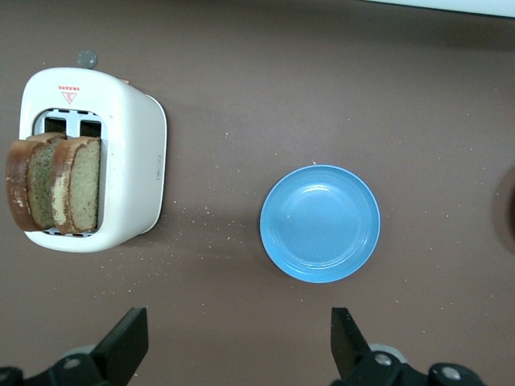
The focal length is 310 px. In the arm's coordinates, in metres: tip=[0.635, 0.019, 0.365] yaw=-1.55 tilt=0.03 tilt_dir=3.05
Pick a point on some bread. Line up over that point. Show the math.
Bread: pixel (76, 169)
Going straight down, the gripper lands at: (255, 207)
Error right in the picture ≈ -0.176 m
Error up in the picture ≈ 0.076 m
Picture right, in the arm's axes = (cos(yaw), sin(yaw)) = (cos(-1.55), sin(-1.55)) = (0.021, -1.000)
Picture up, in the arm's axes = (-sin(yaw), cos(yaw)) = (1.000, 0.021)
Move = error right * picture right + error up * picture up = -0.176 * (0.021, -1.000) + 0.076 * (1.000, 0.021) = (0.072, 0.178) m
Goal = tip + move = (0.635, 0.019) + (0.072, 0.178) = (0.707, 0.197) m
Length of the move = sqrt(0.072^2 + 0.178^2) = 0.192 m
Lined up already (within 0.02 m)? 0.192 >= 0.02, so no
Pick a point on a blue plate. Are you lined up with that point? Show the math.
Blue plate: pixel (320, 220)
Going straight down, the gripper lands at: (255, 207)
Error right in the picture ≈ 0.111 m
Error up in the picture ≈ -0.024 m
Picture right, in the arm's axes = (cos(yaw), sin(yaw)) = (cos(-1.55), sin(-1.55)) = (0.021, -1.000)
Picture up, in the arm's axes = (-sin(yaw), cos(yaw)) = (1.000, 0.021)
Move = error right * picture right + error up * picture up = 0.111 * (0.021, -1.000) + (-0.024) * (1.000, 0.021) = (-0.022, -0.112) m
Goal = tip + move = (0.635, 0.019) + (-0.022, -0.112) = (0.613, -0.093) m
Length of the move = sqrt((-0.022)^2 + (-0.112)^2) = 0.114 m
Lined up (within 0.02 m)? 0.114 >= 0.02, so no
